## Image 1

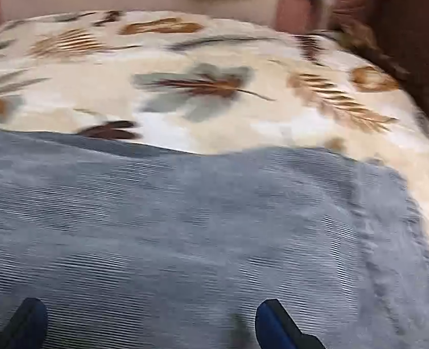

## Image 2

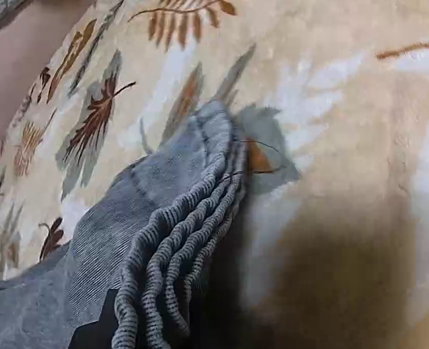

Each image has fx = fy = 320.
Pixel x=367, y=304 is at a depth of 10.5cm.
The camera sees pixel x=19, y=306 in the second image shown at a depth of 26.2cm.
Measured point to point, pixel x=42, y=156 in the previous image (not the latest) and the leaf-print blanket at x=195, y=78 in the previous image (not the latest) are 21.4cm apart.
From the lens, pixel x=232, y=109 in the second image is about 19.2cm away.
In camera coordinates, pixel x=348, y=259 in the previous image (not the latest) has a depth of 16.8cm.
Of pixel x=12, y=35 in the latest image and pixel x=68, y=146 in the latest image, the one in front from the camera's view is pixel x=68, y=146 in the latest image.
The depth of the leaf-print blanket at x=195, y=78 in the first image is 35.8cm.
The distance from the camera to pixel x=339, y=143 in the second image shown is 13.7cm.
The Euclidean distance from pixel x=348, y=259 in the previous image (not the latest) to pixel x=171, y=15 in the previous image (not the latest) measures 59.2cm.
